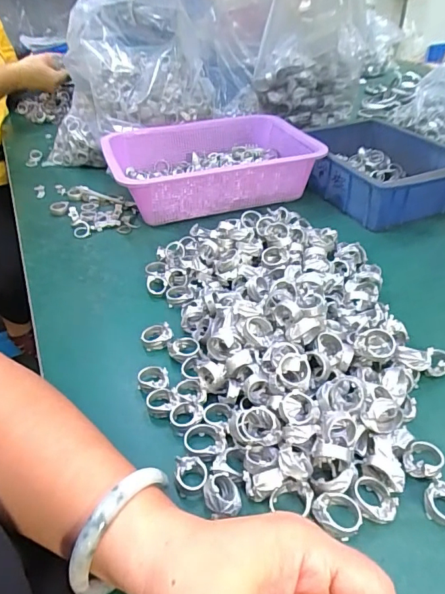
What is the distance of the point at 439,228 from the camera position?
59.8 cm

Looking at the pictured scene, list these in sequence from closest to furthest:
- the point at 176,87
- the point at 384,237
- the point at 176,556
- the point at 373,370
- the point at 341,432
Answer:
the point at 176,556, the point at 341,432, the point at 373,370, the point at 384,237, the point at 176,87

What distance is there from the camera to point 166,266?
51.0 centimetres

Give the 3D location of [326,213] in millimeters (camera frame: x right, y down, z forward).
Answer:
(154, -124, 654)

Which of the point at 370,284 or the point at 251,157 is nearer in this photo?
the point at 370,284

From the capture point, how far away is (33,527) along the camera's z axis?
0.794 ft

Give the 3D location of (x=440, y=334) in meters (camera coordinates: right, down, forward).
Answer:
(0.215, 0.037, 0.433)

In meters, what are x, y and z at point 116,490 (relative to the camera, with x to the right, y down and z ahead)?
(-0.053, 0.097, 0.220)

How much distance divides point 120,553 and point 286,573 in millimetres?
77

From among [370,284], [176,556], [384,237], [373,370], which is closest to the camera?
[176,556]

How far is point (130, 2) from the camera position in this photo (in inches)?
25.02

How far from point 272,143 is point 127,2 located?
29.1cm

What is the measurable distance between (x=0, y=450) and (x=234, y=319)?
8.01 inches

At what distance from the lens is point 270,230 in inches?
19.67

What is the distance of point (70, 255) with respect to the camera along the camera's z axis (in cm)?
56.4

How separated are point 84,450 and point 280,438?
0.136 metres

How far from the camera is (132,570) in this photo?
0.198 metres

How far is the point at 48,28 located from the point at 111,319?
2.306 metres

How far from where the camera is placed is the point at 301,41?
2.476 ft

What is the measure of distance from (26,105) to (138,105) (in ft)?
1.694

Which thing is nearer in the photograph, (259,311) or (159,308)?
(259,311)

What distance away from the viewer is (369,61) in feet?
4.051

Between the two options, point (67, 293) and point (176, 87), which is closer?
point (67, 293)
